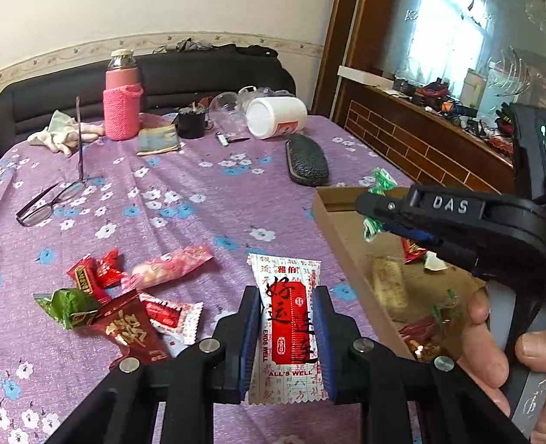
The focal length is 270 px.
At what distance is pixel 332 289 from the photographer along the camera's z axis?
0.261 m

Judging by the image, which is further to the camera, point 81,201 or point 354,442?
point 81,201

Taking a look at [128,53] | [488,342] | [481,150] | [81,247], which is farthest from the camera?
[481,150]

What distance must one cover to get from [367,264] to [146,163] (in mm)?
366

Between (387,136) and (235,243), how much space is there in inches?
41.75

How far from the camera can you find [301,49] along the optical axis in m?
1.587

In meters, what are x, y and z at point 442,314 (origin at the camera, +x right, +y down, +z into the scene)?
(0.175, 0.097, 0.226)

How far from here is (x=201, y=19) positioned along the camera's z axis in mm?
1228

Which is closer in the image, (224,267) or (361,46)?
(224,267)

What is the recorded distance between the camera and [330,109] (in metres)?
1.607

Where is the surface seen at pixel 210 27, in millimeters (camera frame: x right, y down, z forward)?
(-398, -1178, 1283)

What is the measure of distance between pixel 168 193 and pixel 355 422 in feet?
1.079

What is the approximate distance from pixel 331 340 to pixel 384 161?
522 millimetres

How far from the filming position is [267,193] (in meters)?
0.376

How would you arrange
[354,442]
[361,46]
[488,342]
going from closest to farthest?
[488,342], [354,442], [361,46]

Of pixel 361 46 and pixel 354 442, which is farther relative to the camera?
pixel 361 46

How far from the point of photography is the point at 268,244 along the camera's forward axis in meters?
0.298

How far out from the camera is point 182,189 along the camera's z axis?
1.170 ft

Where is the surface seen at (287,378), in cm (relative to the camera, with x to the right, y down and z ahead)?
(0.5, 6.3, 9.4)

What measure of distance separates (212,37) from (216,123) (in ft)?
4.011

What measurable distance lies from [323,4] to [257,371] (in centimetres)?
207.5

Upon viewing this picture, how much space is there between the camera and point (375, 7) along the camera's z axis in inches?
41.39

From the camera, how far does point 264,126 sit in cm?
50.9
